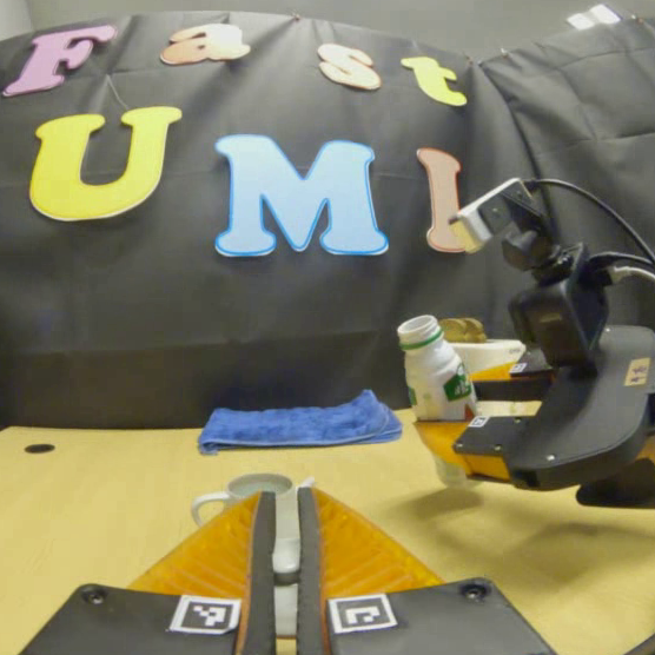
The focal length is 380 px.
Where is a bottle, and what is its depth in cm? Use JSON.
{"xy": [442, 394], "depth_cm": 26.2}
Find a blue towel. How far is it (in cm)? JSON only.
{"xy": [357, 423], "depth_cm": 65.1}
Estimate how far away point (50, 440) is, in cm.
62.3
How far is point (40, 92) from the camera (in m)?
0.66
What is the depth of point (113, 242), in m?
0.70
